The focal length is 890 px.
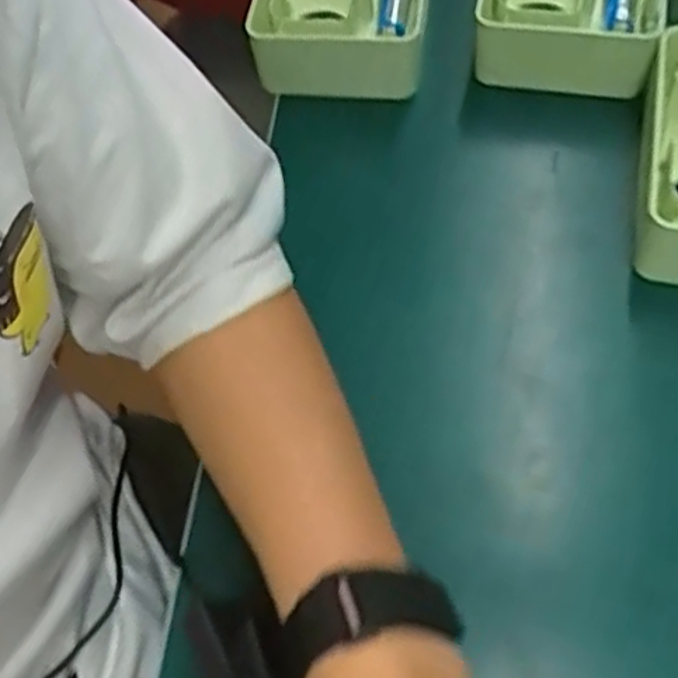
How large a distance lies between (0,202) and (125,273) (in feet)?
0.238

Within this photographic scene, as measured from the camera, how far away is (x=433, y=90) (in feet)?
2.033

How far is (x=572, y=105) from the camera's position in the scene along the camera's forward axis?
0.537 meters

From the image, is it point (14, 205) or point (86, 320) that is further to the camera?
point (86, 320)

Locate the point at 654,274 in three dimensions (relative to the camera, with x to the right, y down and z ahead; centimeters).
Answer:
(16.7, -3.4, 47.8)

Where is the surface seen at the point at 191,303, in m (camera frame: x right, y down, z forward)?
(-0.064, -0.015, 0.381)

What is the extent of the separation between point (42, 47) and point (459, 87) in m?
0.351

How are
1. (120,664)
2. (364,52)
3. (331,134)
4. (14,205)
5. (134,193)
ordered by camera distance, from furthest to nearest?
(331,134) > (364,52) > (120,664) > (134,193) > (14,205)

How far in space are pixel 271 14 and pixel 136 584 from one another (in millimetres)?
356

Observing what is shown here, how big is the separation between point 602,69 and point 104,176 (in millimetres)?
297

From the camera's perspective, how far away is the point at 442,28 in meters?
0.591

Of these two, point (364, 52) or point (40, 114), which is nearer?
point (40, 114)

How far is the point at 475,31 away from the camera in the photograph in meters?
0.538

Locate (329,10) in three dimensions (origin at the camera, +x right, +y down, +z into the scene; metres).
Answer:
(-0.007, -0.216, 0.579)

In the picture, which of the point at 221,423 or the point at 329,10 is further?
the point at 329,10

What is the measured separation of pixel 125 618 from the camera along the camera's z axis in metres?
0.472

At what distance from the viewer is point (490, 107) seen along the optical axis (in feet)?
1.923

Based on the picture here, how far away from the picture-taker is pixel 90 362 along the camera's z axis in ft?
2.166

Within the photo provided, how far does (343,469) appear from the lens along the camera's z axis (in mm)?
353

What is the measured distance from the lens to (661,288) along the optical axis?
482 millimetres

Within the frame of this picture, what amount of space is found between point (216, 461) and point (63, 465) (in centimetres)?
7.6

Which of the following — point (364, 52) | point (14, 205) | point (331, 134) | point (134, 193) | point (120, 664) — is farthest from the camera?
point (331, 134)
